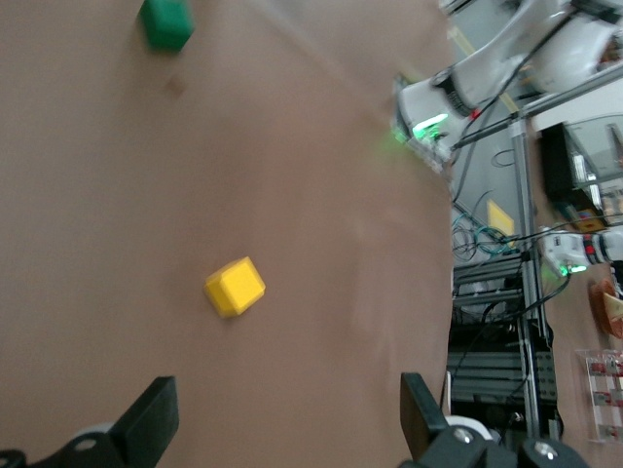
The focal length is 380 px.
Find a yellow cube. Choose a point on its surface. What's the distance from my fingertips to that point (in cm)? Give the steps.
Where the fingertips would meet: at (290, 381), depth ≈ 16.4 cm
Yellow cube: at (235, 288), depth ≈ 48.7 cm
Forward = object depth − fingertip depth = 48.7 − 16.4 = 32.3 cm
Right of the fingertips ≈ -9.2 cm
Down from the fingertips ≈ 0.2 cm
Straight-line distance = √(forward² + right² + down²) = √(32.3² + (-9.2)² + 0.2²) = 33.6 cm
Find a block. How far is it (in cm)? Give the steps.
Position in the image: (167, 19)
Edges: (144, 25), (194, 25)
Apparent size = 194 − 144 = 50 px
Real size ≈ 6.8 cm
Depth = focal length × real size ÷ apparent size = 380 × 6.8 ÷ 50 = 51.7 cm
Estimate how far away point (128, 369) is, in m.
0.42
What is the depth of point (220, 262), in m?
0.53
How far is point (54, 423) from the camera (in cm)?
36.9
